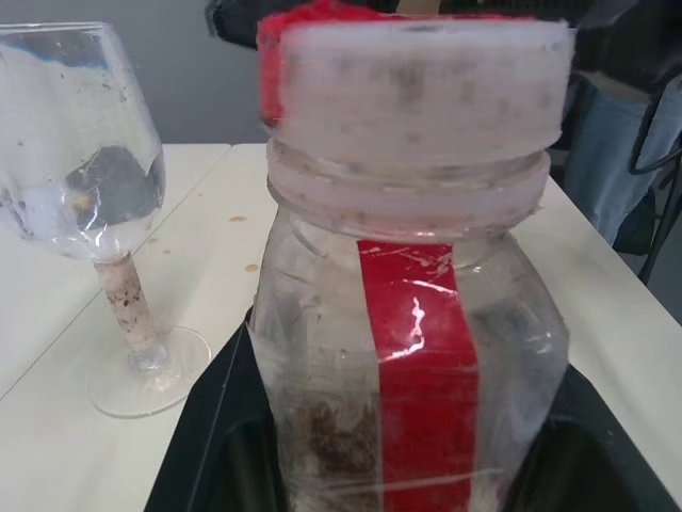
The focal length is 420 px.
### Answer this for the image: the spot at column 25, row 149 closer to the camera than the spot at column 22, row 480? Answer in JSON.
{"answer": true}

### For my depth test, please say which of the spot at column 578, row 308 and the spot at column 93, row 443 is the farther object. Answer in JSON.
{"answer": "spot at column 578, row 308"}

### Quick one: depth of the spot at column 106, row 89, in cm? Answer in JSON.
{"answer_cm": 16.2}

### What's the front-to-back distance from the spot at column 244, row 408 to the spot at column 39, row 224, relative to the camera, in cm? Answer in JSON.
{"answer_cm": 11.0}

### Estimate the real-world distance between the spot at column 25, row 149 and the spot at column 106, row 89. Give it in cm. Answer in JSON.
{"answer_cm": 3.7}

